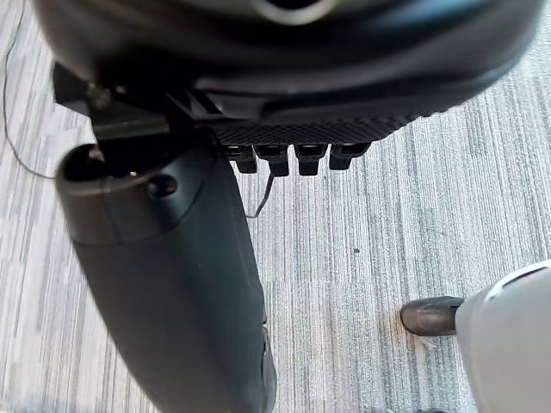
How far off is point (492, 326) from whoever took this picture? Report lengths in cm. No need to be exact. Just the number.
18
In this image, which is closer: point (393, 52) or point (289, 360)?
point (393, 52)
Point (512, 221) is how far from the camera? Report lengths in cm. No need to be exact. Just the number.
50
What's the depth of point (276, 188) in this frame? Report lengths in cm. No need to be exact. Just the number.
65
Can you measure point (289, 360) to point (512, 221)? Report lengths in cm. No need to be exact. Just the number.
53
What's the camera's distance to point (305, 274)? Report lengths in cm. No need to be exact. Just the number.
59
